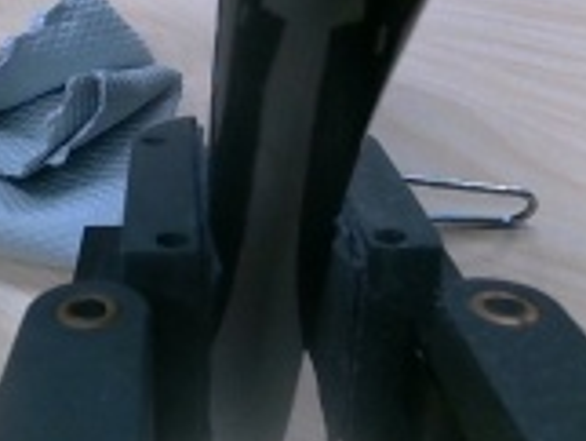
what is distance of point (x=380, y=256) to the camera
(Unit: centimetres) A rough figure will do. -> 8 cm, roughly.
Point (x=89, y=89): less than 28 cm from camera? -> Yes.
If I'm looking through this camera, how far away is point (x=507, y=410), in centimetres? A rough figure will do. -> That's 6 cm.
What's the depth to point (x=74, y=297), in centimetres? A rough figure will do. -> I'd estimate 7 cm.
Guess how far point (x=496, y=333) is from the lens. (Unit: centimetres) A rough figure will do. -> That's 7 cm.
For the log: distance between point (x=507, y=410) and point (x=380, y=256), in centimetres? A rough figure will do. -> Around 2 cm, point to point.
